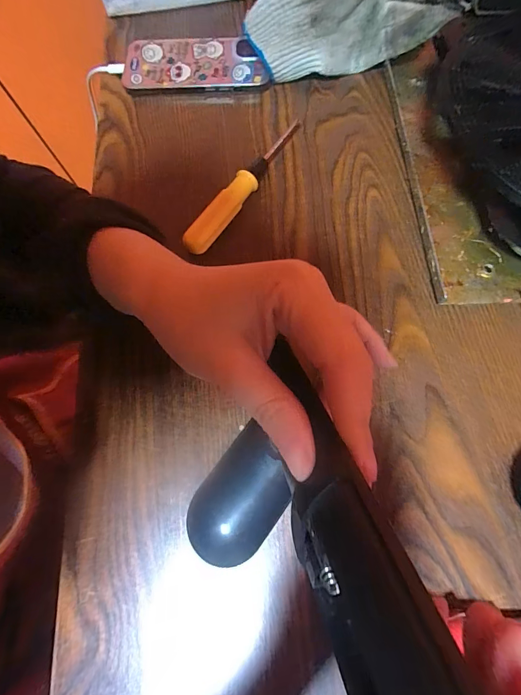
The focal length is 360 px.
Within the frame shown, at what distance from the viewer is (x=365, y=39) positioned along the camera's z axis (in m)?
0.293

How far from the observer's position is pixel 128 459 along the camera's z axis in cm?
24.6

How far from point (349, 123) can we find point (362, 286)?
6.32 inches

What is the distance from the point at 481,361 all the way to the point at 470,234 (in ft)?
0.328

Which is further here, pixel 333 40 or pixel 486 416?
pixel 333 40

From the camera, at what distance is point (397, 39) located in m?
0.277

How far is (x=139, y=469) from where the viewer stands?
24.4 cm

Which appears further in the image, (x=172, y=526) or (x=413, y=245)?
(x=413, y=245)

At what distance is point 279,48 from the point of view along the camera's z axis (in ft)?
0.953

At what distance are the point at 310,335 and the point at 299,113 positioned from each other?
28.1cm

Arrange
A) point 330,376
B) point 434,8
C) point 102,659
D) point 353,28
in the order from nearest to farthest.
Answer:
point 330,376 → point 102,659 → point 434,8 → point 353,28

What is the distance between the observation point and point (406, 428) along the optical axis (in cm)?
24.2

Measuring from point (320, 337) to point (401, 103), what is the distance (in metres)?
0.301

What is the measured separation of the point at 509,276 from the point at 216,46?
340 mm

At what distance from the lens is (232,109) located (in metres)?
0.327

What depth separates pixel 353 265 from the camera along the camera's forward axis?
0.896ft

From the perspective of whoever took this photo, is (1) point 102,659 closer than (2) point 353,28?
Yes

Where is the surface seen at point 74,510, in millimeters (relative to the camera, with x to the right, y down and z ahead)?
(-114, 98, 240)

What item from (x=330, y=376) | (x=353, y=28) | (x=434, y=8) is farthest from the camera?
(x=353, y=28)

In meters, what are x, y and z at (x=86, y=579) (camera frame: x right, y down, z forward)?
(-0.100, 0.131, 0.231)

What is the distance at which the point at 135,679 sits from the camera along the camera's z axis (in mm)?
219

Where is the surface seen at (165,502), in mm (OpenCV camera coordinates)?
(-58, 93, 239)

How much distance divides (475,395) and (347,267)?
0.127 meters
